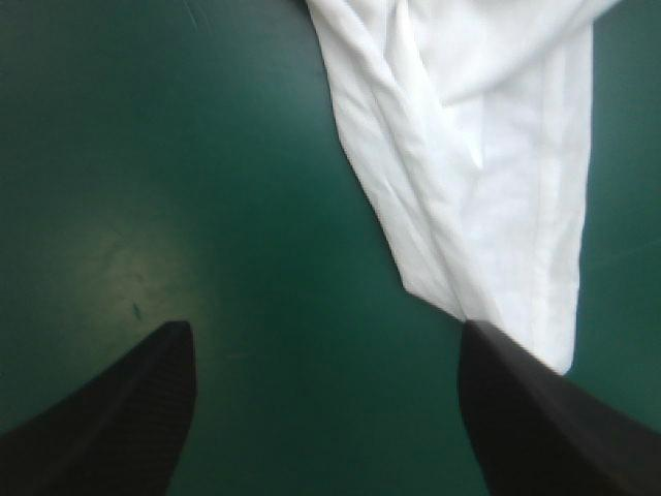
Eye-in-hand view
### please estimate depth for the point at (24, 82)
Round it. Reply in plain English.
As far as I can tell, the point at (24, 82) is 23 cm from the camera.

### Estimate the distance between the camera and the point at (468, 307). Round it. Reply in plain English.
From the viewpoint of this photo, the point at (468, 307) is 23 cm away.

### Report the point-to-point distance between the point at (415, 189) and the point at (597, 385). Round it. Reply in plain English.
Measured point to point, the point at (415, 189) and the point at (597, 385) are 13 cm apart.

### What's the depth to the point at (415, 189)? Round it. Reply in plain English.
The camera is separated from the point at (415, 189) by 23 cm.

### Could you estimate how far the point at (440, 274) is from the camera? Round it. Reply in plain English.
Measured from the camera, the point at (440, 274) is 23 cm away.

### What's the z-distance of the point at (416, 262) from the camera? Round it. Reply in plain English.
As far as I can tell, the point at (416, 262) is 23 cm from the camera.

